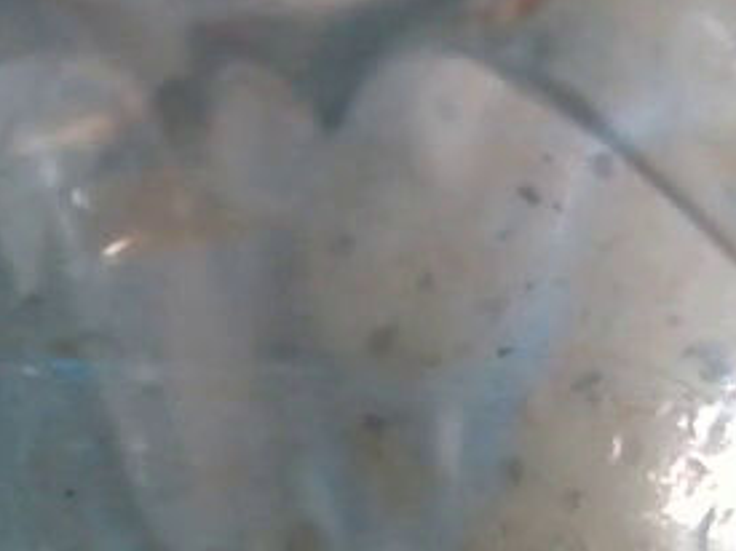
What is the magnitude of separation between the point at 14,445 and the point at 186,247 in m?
0.03

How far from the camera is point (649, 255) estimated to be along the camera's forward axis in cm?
9.4

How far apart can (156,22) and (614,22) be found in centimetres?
3.8

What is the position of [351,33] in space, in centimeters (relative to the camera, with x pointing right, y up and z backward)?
(-0.2, 2.0, -8.9)

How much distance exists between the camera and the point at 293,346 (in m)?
0.10

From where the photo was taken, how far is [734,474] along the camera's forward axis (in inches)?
3.89

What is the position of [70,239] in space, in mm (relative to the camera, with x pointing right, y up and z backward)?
(-27, 3, -94)

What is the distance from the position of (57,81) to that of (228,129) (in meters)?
0.02

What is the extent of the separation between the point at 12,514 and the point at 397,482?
3.9cm

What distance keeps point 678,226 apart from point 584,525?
0.03m

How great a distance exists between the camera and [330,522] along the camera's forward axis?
101mm

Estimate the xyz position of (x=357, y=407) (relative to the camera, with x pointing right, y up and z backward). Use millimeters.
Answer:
(-1, -12, -98)

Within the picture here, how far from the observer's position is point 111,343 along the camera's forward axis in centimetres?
9.6

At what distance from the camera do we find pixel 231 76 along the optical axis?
0.09 meters

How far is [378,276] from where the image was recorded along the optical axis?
94 millimetres

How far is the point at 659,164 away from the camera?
0.301ft

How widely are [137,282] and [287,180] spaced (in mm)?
17

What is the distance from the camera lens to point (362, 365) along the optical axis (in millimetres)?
97
